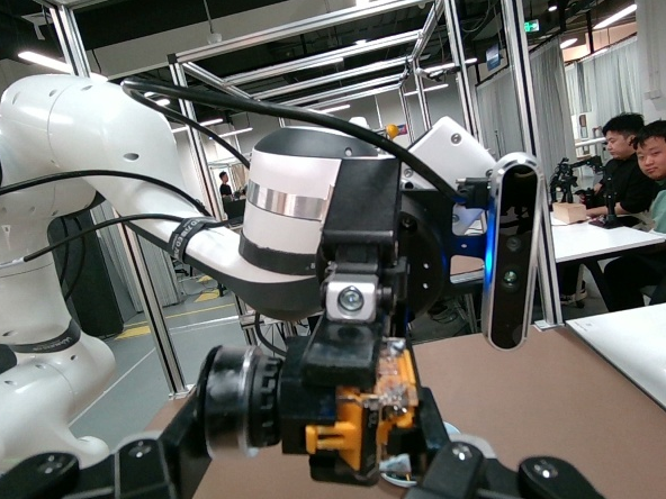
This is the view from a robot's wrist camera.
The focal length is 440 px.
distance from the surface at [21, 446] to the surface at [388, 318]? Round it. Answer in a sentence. The distance separating the surface at [21, 446] and the surface at [388, 318] is roughly 66cm.
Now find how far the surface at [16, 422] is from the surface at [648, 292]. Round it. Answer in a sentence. The estimated distance from the surface at [16, 422] to the surface at [648, 292] is 248cm.
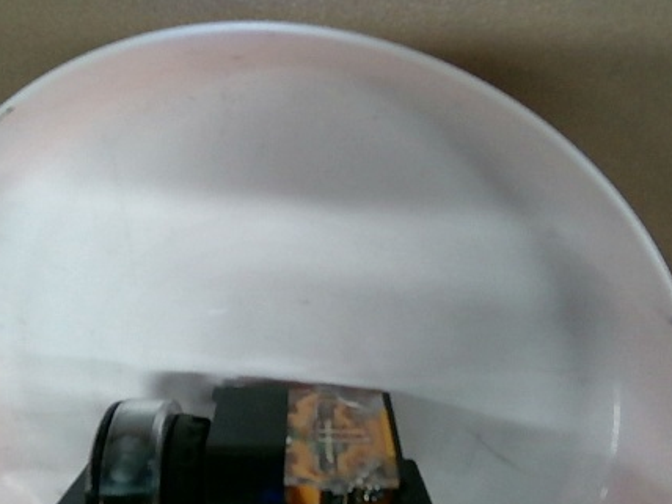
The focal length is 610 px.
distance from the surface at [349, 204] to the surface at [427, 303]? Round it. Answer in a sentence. The distance separating the surface at [349, 204] and the surface at [427, 303] is roughly 3cm.
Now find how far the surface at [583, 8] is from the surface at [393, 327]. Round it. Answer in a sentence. The estimated distance from the surface at [583, 8] to the surface at [393, 327] is 8cm.
